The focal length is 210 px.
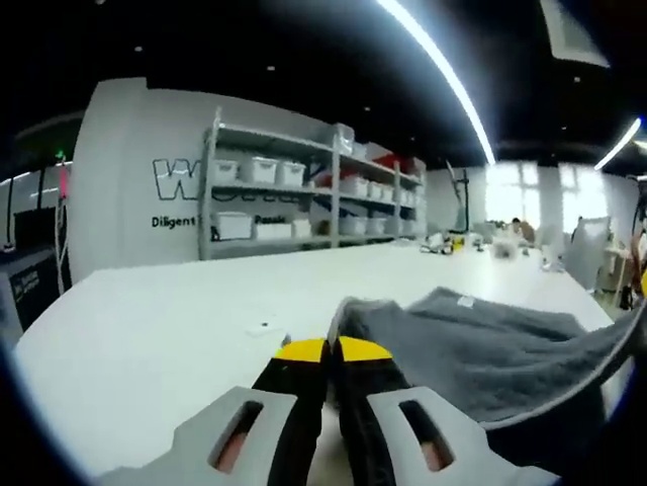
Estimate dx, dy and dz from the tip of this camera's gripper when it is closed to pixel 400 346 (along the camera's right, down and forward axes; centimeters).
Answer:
(9.2, 7.5, 10.3)

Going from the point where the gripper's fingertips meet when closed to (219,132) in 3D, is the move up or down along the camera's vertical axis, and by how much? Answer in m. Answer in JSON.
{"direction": "up", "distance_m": 1.247}

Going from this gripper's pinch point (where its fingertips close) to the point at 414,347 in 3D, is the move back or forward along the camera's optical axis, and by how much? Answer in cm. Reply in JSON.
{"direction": "forward", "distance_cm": 10.1}

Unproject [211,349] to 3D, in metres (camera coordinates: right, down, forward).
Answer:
(-0.146, 0.135, 0.218)

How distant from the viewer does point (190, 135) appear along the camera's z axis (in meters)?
2.142

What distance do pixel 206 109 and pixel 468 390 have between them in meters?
3.380

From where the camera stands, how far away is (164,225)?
209.5 centimetres

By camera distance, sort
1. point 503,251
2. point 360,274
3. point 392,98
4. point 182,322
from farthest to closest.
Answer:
point 392,98 > point 503,251 > point 360,274 > point 182,322

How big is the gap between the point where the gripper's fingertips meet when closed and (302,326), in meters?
0.202

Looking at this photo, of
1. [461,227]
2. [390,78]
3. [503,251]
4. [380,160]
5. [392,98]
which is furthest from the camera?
[380,160]

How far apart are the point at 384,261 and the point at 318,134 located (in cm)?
349.0

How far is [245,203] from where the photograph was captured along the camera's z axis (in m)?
2.903

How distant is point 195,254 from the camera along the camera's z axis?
96.76 inches

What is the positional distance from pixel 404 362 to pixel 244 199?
10.060ft

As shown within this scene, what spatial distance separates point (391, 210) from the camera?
14.708 ft

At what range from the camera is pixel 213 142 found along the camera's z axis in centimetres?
176.0

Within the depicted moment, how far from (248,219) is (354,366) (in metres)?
2.630

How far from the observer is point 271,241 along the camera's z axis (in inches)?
104.02

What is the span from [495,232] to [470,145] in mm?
3105

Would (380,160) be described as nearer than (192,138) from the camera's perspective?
No

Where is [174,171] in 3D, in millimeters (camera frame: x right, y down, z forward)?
(-1922, -892, 2089)

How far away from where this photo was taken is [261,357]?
0.219 metres

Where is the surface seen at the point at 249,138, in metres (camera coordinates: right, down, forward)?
(-0.914, -1.222, 2.189)

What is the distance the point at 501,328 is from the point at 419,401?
296 mm

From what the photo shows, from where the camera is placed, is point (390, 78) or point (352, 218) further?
point (352, 218)

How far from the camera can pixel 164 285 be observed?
43.2 cm

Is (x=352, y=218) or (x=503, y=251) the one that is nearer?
(x=503, y=251)
